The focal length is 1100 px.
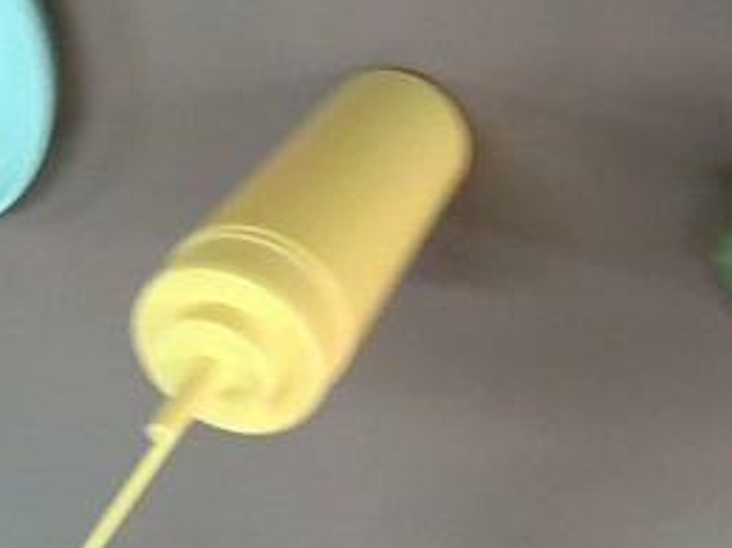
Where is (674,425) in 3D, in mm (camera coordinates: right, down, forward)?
(142, 70, 494)

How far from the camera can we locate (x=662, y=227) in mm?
446

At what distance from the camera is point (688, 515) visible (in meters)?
0.519

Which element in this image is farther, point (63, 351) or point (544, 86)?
point (63, 351)

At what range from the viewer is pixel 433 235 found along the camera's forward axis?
0.485 metres

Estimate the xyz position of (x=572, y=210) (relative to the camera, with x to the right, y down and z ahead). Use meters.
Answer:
(0.087, -0.027, 0.455)

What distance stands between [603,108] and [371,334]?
6.45 inches

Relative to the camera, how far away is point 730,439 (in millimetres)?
489

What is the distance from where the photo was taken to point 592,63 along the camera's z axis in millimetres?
419

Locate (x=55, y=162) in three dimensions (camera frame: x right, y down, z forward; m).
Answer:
(-0.145, -0.053, 0.534)

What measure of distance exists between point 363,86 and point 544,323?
0.449ft

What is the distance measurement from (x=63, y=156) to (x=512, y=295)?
221mm

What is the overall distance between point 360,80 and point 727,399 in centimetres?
21.5

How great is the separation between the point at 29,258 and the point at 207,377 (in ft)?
0.924

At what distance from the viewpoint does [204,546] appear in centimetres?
64.5

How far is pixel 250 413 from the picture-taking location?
1.101ft

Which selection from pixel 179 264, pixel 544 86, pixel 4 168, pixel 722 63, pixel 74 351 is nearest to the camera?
pixel 179 264

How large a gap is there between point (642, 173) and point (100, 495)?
377 millimetres

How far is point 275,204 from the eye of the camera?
0.352 meters

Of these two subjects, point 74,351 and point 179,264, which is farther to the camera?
point 74,351

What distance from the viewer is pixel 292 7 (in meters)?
0.450

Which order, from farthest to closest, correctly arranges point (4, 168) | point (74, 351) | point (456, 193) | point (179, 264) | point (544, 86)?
1. point (74, 351)
2. point (4, 168)
3. point (456, 193)
4. point (544, 86)
5. point (179, 264)

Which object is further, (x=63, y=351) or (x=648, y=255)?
(x=63, y=351)
